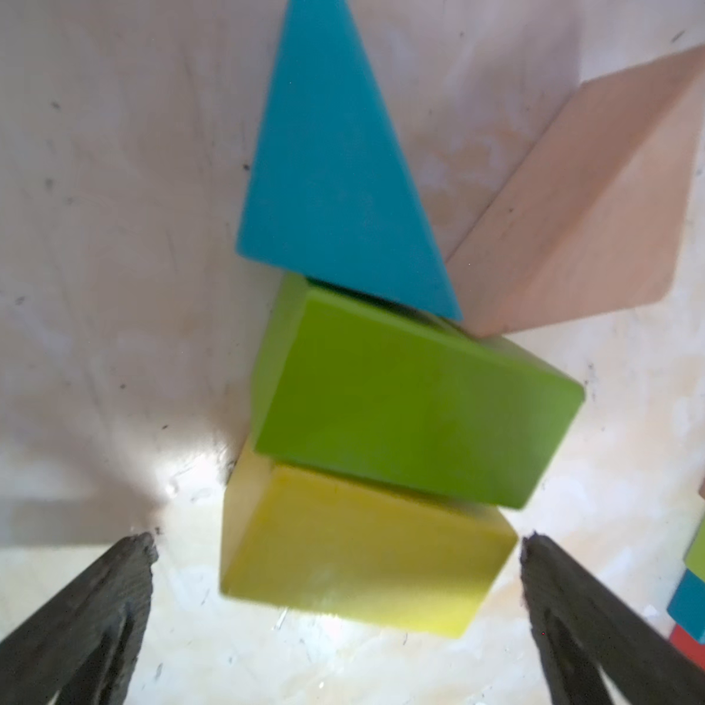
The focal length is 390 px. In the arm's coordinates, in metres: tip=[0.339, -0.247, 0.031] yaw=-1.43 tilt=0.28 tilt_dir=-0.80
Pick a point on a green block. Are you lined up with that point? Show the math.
Green block: at (414, 398)
Spot straight below the gripper: (328, 560)
Gap right in the image: about 0.013 m
Gap up in the image: about 0.047 m
Image right, in the arm's axes = (cos(yaw), sin(yaw)) = (cos(-1.43), sin(-1.43)) = (0.140, -0.990)
Image up, in the arm's axes = (-sin(yaw), cos(yaw)) = (0.990, 0.140)
Move = gap right * image right + gap up * image up = 0.013 * (0.140, -0.990) + 0.047 * (0.990, 0.140) = (0.048, -0.006) m
Target = tip + move = (0.339, -0.247) + (0.048, -0.006) = (0.387, -0.253) m
Length of the move = sqrt(0.048^2 + (-0.006)^2) = 0.048 m
Lined up (within 0.02 m)? 0.048 >= 0.02, so no
